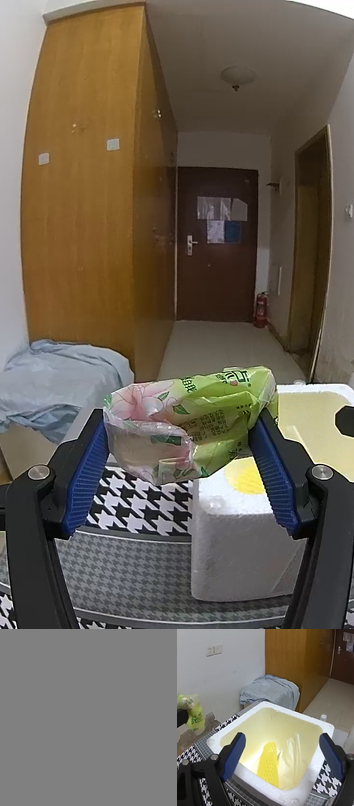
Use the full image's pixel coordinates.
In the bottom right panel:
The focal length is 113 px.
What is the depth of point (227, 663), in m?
1.02
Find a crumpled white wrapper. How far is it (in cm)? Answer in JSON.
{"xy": [292, 749], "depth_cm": 25.2}
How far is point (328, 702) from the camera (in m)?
2.10
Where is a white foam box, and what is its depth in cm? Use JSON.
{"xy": [326, 728], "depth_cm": 20.0}
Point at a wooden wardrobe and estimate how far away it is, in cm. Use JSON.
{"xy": [291, 643], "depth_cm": 120.0}
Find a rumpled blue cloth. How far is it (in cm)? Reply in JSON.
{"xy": [270, 688], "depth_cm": 128.7}
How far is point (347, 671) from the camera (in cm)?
303.7
